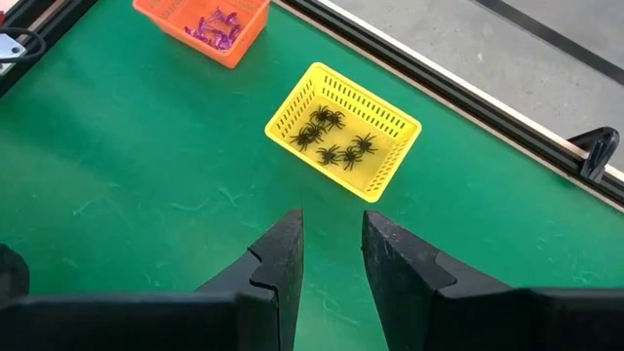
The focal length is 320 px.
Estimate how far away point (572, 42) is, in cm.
140.0
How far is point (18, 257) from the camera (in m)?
0.311
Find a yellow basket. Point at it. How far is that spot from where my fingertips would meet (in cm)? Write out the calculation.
Where the fingertips would meet: at (341, 228), depth ≈ 10.9 cm
Yellow basket: at (343, 129), depth ≈ 42.5 cm
Ahead = object depth - fingertip depth = 42.5 - 10.9 = 31.6 cm
Right of the fingertips ≈ 3.3 cm
Down from the fingertips ≈ -7.9 cm
Straight-line distance = √(ahead² + right² + down²) = √(31.6² + 3.3² + (-7.9)²) = 32.7 cm
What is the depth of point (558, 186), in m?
0.416
